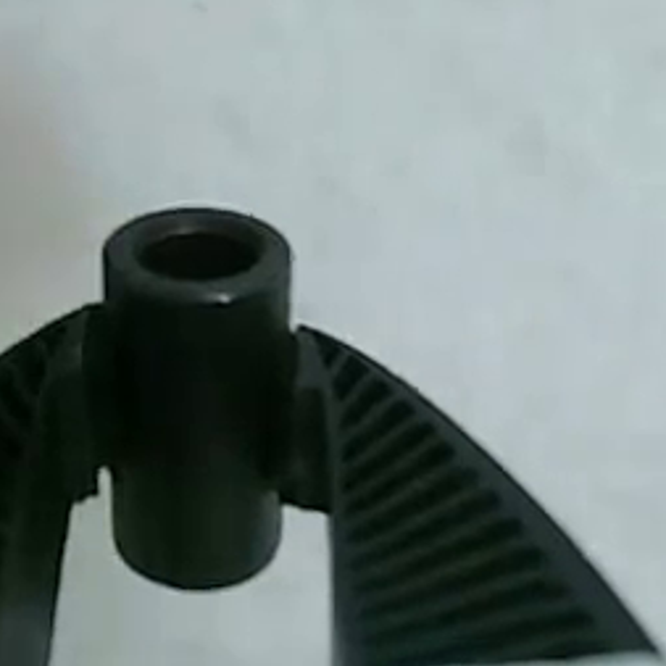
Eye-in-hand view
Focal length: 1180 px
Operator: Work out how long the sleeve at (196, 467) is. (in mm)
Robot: About 41 millimeters
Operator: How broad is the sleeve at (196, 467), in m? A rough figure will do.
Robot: About 0.02 meters
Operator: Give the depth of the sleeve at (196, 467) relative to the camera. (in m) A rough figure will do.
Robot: About 0.12 meters
